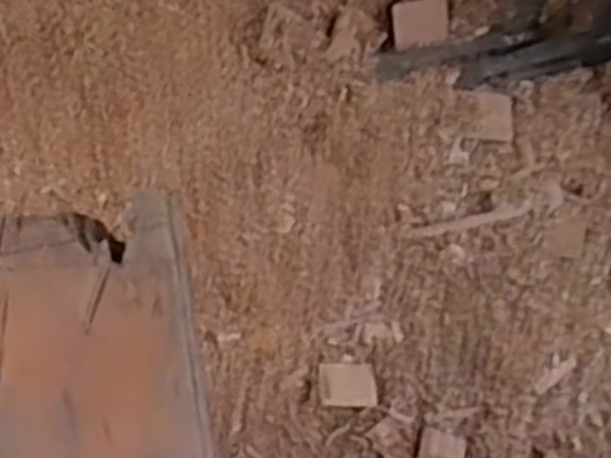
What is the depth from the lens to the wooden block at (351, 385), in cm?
83.3
